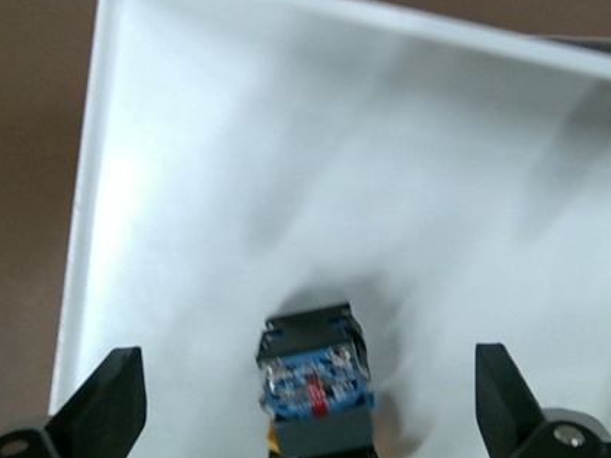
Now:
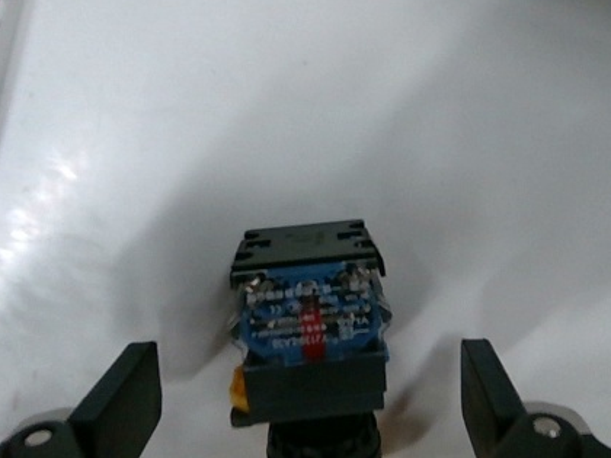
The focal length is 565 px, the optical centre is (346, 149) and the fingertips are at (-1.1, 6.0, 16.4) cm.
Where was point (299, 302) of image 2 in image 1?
[304, 378]
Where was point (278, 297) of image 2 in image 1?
[289, 376]
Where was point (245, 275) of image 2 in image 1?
[266, 361]
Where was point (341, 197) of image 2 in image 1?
[332, 285]
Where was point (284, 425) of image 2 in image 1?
out of view
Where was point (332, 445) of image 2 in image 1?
out of view
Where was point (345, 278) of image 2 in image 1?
[334, 358]
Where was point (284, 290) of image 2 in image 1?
[293, 370]
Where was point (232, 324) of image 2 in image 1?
[260, 397]
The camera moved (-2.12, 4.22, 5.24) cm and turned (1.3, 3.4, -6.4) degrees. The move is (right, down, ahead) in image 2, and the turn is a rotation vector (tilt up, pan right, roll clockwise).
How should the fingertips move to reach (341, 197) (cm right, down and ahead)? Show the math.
In image 1: (332, 285)
Lens distortion: small
With the camera's turn undone = (332, 285) rotated by (-1.3, -3.4, 6.4) degrees = (282, 295)
Shift in y = 295 - 197 = 98 px
Pixels from centre = 295 - 149 = 146 px
Depth = (focal length * move down - pixels from centre * move ahead) / shift = (565 * 4.22 - 146 * 5.24) / 98 = (2384.3 - 765.04) / 98 = 1619.26 / 98 = 16.5 cm
Right of the camera = (x - centre x) * depth / focal length = (341 - 346) * 16.5 / 565 = -0.1 cm
Down from the camera = (y - centre y) * depth / focal length = (197 - 149) * 16.5 / 565 = 1.4 cm
Offset = (right, down, depth) - fingertips = (-0.1, 1.4, 16.5) - (-1.1, 6.0, 16.4) = (1.0, -4.6, 0.1) cm
If I closed now, would that point be between the fingertips? no
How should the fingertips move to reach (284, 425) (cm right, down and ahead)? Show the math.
In image 1: out of view, so can't triangulate
Estimated depth ≈ 15.5 cm
Right of the camera = (x - centre x) * depth / focal length = (284 - 346) * 15.5 / 565 = -1.7 cm
Down from the camera = (y - centre y) * depth / focal length = (425 - 149) * 15.5 / 565 = 7.6 cm
Offset = (right, down, depth) - fingertips = (-1.7, 7.6, 15.5) - (-1.1, 6.0, 16.4) = (-0.6, 1.6, -0.9) cm
If I closed now, would that point be between the fingertips? maybe
